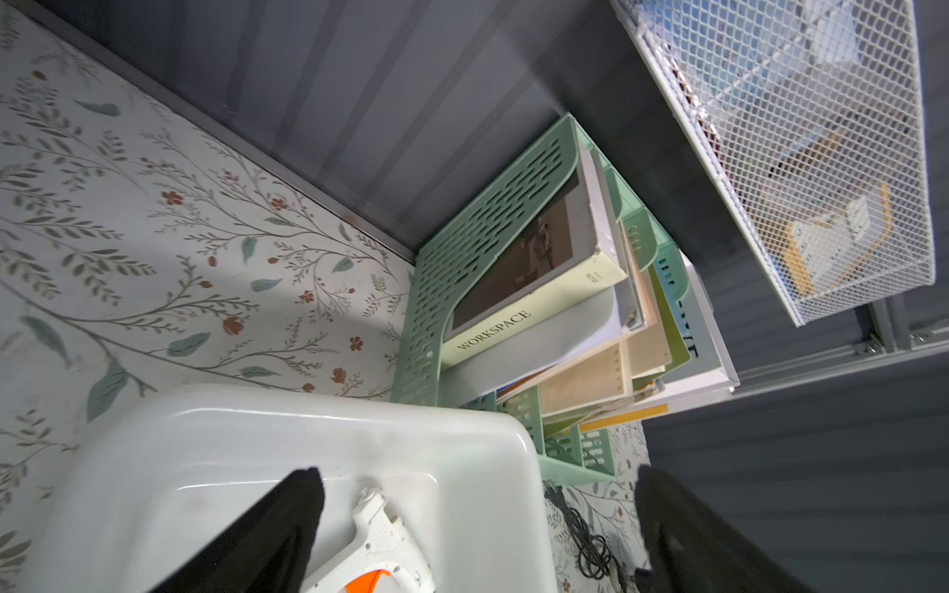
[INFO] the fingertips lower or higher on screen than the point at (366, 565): Higher.
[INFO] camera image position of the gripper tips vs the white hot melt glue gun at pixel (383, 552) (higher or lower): Higher.
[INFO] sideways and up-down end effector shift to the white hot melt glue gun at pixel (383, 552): 7.9 centimetres to the left, 23.1 centimetres down.
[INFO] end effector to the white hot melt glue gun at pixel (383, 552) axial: 10.3 centimetres.
